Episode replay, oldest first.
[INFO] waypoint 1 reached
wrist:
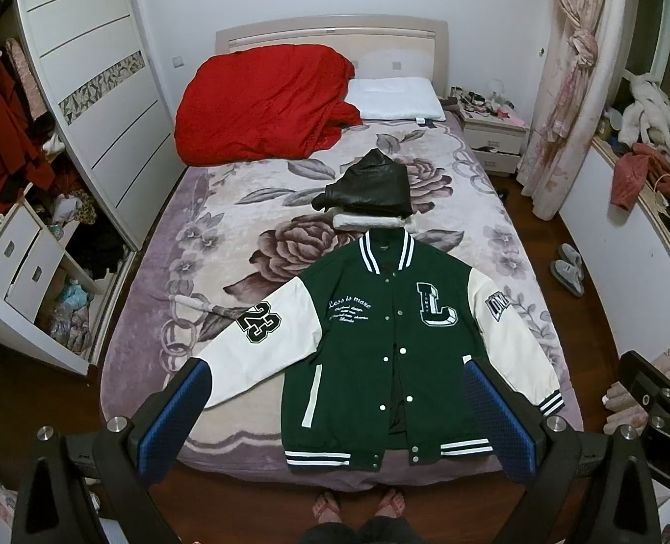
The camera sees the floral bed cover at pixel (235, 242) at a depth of 36 in.
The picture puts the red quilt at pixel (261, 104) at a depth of 43 in.
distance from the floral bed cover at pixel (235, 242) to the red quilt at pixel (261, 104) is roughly 25 in
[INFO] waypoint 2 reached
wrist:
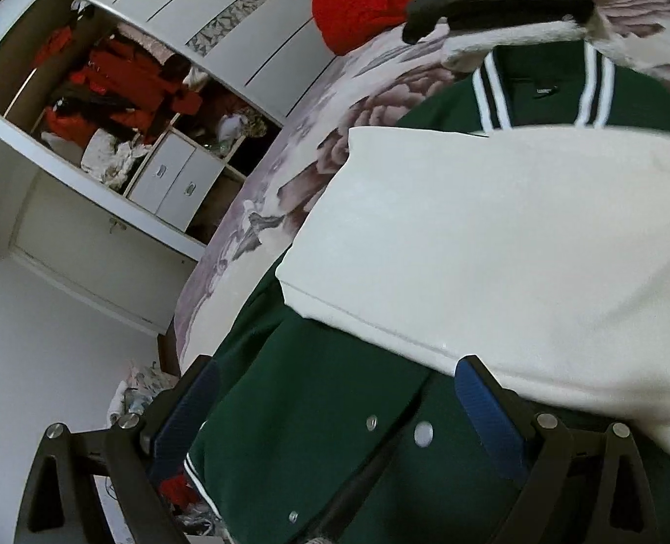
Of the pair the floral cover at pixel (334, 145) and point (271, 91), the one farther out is point (271, 91).
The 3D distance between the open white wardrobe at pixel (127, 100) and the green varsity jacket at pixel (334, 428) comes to 63 in.
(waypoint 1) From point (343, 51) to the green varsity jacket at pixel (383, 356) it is 61 in.
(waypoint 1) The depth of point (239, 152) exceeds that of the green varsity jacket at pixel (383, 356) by 18 in.
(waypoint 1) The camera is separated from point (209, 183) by 43 in.
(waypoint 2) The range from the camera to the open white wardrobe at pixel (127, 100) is 40 in.
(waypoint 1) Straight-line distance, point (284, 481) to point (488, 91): 86 in.
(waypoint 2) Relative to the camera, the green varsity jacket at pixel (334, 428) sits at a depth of 9 in.
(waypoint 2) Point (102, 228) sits 77 in from the camera.
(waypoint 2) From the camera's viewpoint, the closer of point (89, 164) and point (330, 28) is point (330, 28).
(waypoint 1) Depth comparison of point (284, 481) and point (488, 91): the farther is point (488, 91).
